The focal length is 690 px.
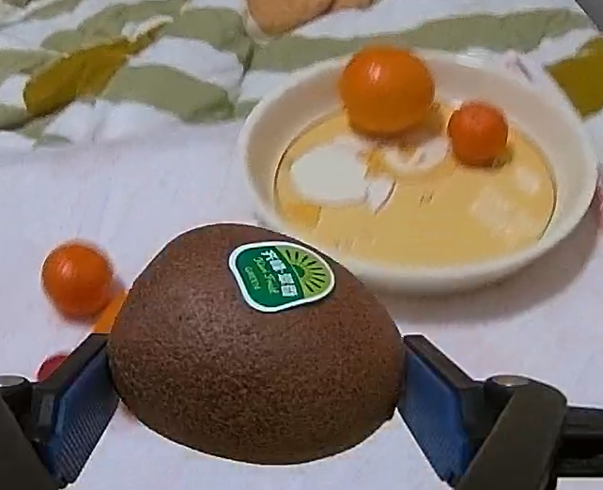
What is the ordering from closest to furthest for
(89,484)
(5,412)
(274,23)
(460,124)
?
(5,412), (89,484), (460,124), (274,23)

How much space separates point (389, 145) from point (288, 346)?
1.050ft

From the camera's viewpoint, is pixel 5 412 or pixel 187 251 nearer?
pixel 5 412

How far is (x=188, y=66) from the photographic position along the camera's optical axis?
0.797 meters

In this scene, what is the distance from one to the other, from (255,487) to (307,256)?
0.177 meters

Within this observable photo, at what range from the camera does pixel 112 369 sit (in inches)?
5.00

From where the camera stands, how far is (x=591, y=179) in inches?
13.68

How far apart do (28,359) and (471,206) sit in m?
0.249

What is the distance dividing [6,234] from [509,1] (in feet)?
2.515

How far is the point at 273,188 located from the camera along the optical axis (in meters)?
0.395

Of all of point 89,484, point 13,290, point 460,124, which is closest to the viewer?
point 89,484

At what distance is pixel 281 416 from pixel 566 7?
92.7 cm

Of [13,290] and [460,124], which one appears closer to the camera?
[13,290]

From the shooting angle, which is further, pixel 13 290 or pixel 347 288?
pixel 13 290

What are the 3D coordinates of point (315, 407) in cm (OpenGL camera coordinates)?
(0.3, -2.8, -12.1)

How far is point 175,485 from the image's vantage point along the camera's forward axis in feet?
0.919

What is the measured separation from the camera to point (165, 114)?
2.415ft

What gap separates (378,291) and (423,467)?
98mm

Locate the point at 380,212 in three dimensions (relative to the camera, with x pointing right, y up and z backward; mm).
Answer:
(44, 18, -384)

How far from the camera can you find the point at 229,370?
11.8 cm

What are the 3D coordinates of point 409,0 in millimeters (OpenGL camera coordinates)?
(156, 344, -946)

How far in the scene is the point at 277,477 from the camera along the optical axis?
0.282 meters

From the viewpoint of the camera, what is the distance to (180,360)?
12.0 centimetres
